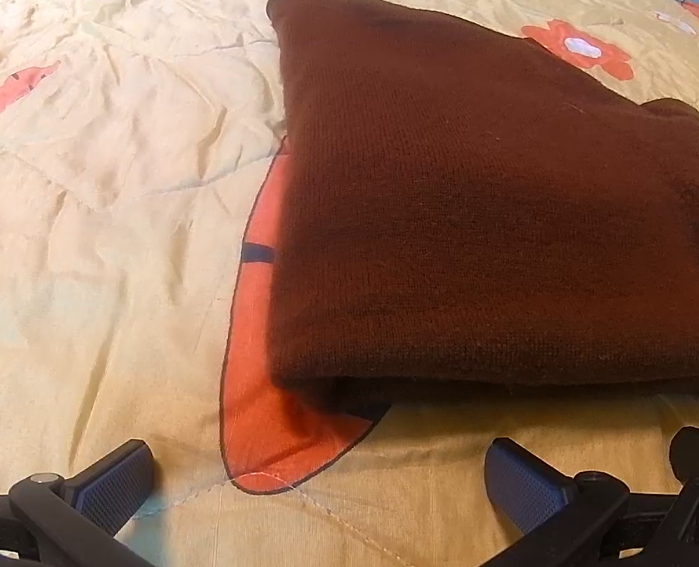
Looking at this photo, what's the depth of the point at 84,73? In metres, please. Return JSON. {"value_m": 0.290}
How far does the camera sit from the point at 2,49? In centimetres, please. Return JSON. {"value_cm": 33.0}
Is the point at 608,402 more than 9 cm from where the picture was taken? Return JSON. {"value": true}
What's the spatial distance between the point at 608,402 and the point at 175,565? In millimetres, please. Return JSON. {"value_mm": 150}
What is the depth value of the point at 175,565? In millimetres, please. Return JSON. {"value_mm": 124}
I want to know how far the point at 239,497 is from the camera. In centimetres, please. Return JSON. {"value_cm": 13.9}
